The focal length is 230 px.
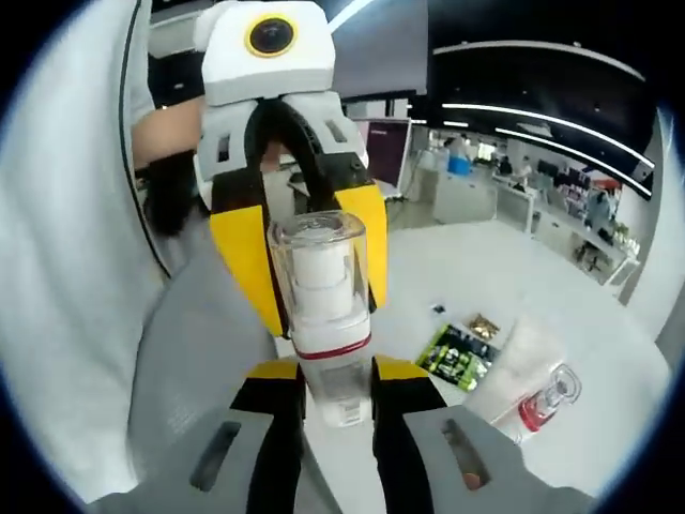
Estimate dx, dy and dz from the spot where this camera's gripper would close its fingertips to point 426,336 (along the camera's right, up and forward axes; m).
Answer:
(0.141, -0.081, 0.230)

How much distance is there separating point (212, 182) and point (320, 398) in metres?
0.10

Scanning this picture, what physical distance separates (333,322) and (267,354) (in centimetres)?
29.9

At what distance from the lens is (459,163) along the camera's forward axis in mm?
2538

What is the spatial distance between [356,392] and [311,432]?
7.76 inches

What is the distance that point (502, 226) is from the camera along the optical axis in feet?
3.06

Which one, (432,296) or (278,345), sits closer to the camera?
(278,345)

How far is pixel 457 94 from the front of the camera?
3.12 metres

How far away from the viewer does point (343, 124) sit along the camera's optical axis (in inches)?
4.29

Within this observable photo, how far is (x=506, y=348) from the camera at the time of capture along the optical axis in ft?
0.47

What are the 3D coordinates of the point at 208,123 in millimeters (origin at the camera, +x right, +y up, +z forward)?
(-73, 75, 95)

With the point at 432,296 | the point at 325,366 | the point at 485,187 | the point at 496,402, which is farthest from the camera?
the point at 485,187

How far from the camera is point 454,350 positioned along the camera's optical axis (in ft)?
1.05

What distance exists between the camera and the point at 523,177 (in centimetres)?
314.2

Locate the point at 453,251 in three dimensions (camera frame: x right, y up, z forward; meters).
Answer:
(0.359, 0.022, 0.651)

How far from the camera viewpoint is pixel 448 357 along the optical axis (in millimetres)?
311

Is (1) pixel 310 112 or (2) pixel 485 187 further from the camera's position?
(2) pixel 485 187

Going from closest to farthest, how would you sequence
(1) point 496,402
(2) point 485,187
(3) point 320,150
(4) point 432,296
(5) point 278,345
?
(3) point 320,150
(1) point 496,402
(5) point 278,345
(4) point 432,296
(2) point 485,187

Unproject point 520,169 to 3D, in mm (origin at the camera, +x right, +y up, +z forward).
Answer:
(3599, 1750, 3171)

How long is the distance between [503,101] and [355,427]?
16.242ft

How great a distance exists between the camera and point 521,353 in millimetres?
130

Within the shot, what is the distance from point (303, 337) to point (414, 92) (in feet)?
1.90

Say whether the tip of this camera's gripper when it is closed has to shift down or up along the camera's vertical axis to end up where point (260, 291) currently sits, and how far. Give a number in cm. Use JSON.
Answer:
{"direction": "up", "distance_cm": 4.4}

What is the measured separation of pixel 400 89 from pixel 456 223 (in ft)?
8.00

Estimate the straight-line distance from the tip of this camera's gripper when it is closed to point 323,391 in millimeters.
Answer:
46

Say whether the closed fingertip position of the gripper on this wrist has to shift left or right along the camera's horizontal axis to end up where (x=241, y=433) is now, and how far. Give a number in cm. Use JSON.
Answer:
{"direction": "left", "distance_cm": 4.0}
